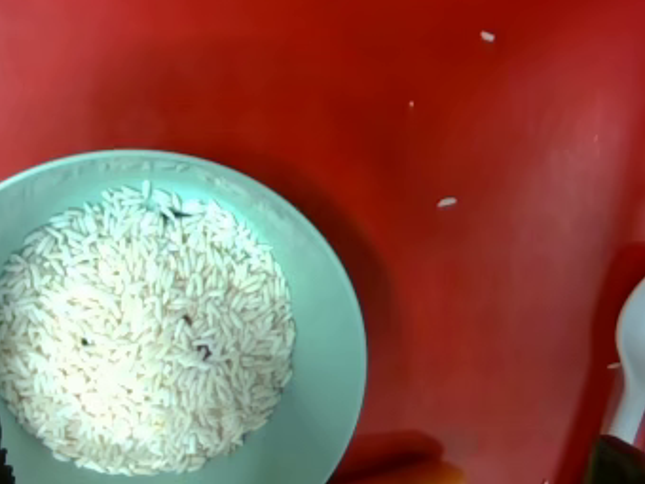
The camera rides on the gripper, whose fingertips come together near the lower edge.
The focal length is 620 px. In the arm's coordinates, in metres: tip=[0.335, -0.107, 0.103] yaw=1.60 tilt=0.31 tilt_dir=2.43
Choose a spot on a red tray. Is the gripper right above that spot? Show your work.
Red tray: pixel (247, 37)
Where the gripper would land: (224, 287)
Offset right in the image ≈ 0.009 m
Offset up in the image ≈ 0.076 m
Image right, in the arm's axes = (cos(yaw), sin(yaw)) = (cos(1.60), sin(1.60)) = (-0.029, 1.000)
Image up, in the arm's axes = (-sin(yaw), cos(yaw)) = (-1.000, -0.029)
Move = offset right × image right + offset up × image up = 0.009 × (-0.029, 1.000) + 0.076 × (-1.000, -0.029) = (-0.076, 0.007) m
Goal = tip + move = (0.335, -0.107) + (-0.076, 0.007) = (0.259, -0.100) m
Length of the move = √((-0.076)² + 0.007²) = 0.076 m
Lined up (within 0.02 m)? 0.076 ≥ 0.02, so no
